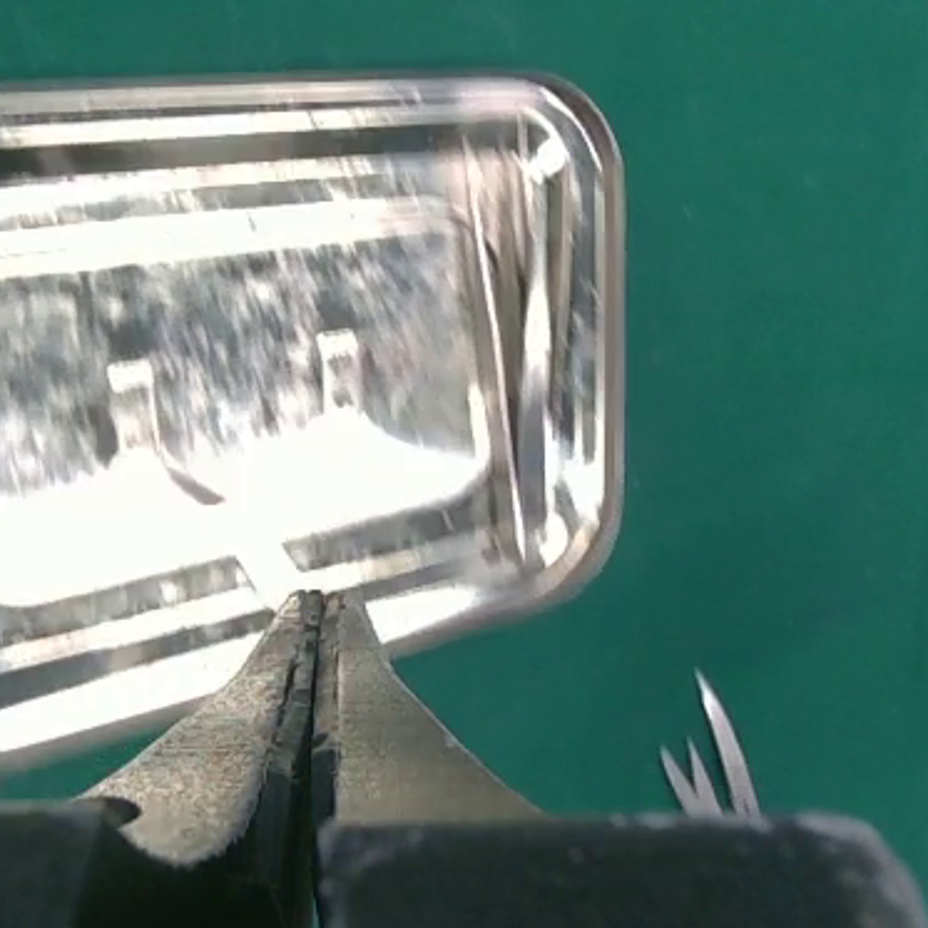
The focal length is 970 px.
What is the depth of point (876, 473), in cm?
39.7
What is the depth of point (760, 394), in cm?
35.7
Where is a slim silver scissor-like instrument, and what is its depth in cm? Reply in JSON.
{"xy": [695, 792], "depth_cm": 39.0}
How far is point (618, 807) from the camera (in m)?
0.372
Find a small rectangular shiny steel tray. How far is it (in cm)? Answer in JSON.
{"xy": [75, 374], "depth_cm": 24.8}
